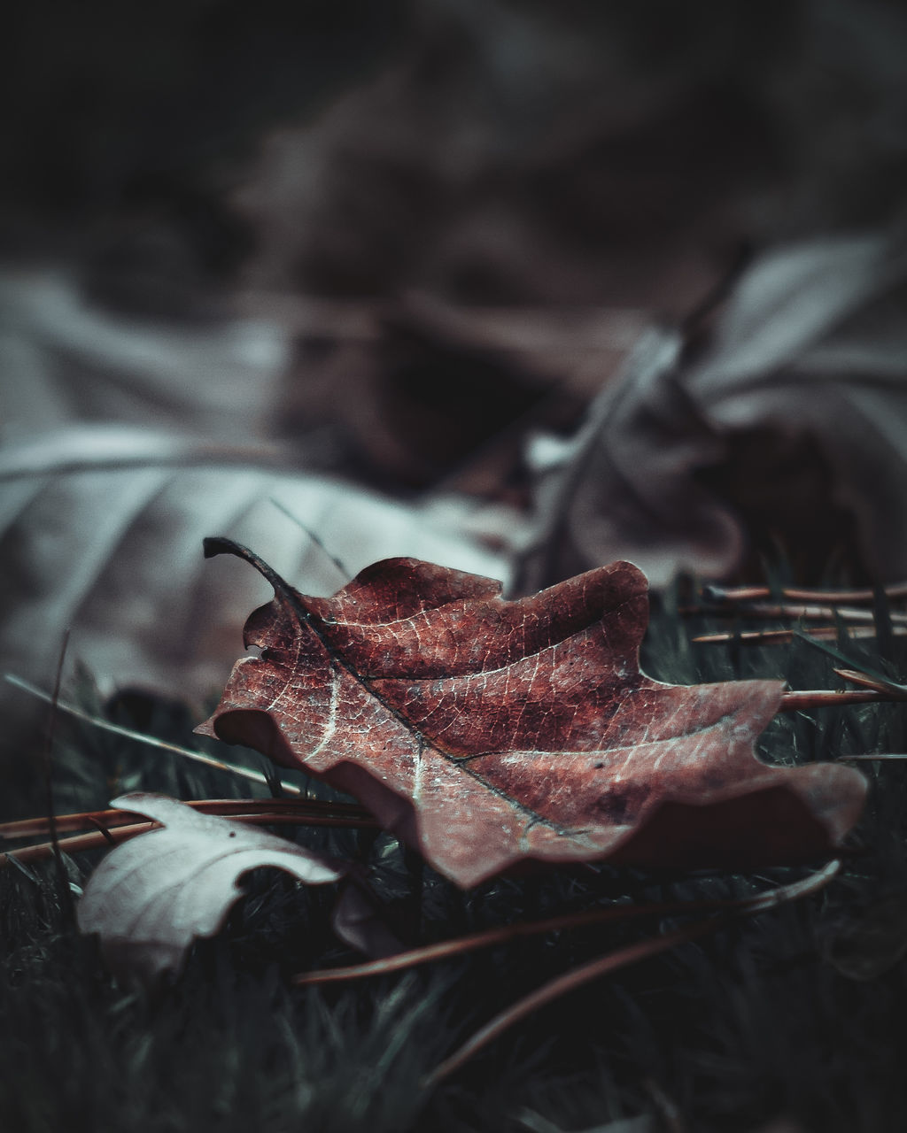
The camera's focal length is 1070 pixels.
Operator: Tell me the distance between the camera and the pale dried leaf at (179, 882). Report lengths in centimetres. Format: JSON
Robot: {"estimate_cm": 14.1}
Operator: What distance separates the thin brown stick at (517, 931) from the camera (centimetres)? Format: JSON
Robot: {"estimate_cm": 13.4}
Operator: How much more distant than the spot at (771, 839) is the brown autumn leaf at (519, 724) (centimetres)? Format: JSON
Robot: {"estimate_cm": 3.8}
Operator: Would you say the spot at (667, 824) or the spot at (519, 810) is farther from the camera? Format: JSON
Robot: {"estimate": "spot at (519, 810)"}
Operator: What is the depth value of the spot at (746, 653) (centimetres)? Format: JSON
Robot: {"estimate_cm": 20.2}
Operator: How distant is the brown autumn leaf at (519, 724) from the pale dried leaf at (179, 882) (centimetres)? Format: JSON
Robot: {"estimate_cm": 5.5}
